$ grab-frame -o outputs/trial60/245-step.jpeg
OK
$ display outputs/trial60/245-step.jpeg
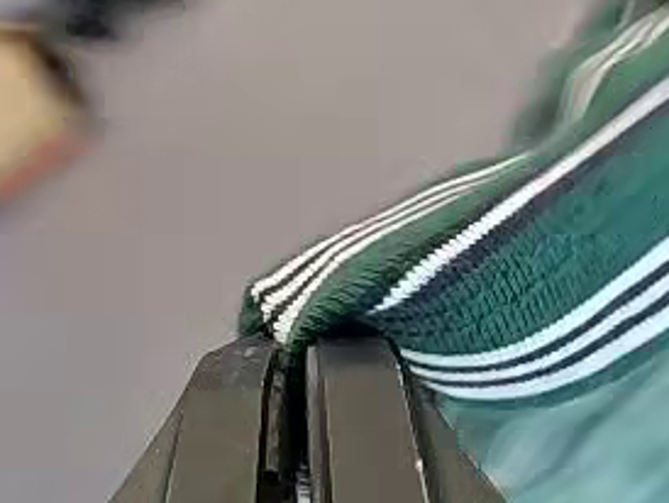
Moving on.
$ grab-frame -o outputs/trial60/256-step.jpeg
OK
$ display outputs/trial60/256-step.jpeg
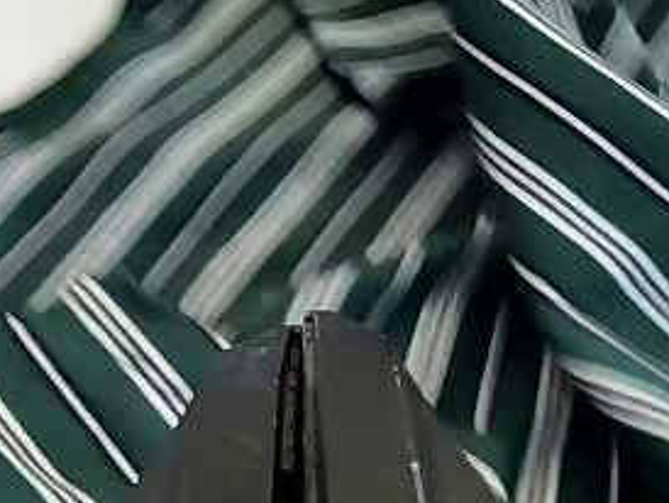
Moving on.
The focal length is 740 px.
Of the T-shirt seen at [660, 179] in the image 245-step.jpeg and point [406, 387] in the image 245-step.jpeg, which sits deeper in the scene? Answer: T-shirt seen at [660, 179] in the image 245-step.jpeg
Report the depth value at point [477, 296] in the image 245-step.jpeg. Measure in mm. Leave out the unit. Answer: 97
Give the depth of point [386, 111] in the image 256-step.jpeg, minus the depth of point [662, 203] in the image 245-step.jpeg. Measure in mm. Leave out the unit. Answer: 155
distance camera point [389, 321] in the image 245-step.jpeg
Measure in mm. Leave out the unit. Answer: 91
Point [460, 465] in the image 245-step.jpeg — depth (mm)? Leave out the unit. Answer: 69
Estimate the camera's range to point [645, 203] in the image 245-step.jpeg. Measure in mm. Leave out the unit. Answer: 112
